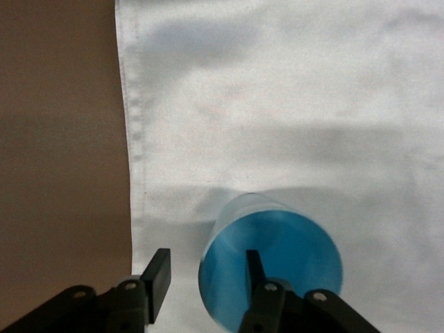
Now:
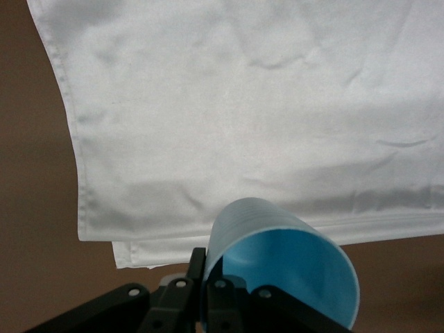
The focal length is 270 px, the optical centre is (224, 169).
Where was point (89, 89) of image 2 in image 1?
[173, 155]
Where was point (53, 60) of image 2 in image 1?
[130, 107]
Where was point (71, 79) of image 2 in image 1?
[150, 137]
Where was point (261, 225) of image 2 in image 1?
moved
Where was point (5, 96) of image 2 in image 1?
[40, 148]
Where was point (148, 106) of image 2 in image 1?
[259, 190]
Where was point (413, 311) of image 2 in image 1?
out of view
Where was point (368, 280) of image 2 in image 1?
out of view
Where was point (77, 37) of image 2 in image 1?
[174, 79]
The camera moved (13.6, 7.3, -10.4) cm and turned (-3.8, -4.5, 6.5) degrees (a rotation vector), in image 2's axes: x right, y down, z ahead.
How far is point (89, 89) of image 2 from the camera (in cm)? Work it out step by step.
In image 1: (173, 155)
Lens distortion: small
Without the rotation = (173, 155) rotated by (3.8, 4.5, -6.5) degrees = (192, 142)
Disparity in x = 192 - 89 = 103 px
Pixels from centre = 192 - 224 = -32 px
Depth = (focal length * move right - pixels from centre * move ahead) / disparity = (270 * 13.6 - (-32) * (-10.4)) / 103 = (3672 - 332.8) / 103 = 3339.2 / 103 = 32.4 cm
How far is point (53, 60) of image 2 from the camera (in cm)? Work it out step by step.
In image 1: (130, 107)
Lens distortion: small
Without the rotation = (130, 107) rotated by (3.8, 4.5, -6.5) degrees = (145, 100)
Disparity in x = 145 - 53 = 92 px
Pixels from centre = 145 - 224 = -79 px
Depth = (focal length * move right - pixels from centre * move ahead) / disparity = (270 * 13.6 - (-79) * (-10.4)) / 92 = (3672 - 821.6) / 92 = 2850.4 / 92 = 31.0 cm
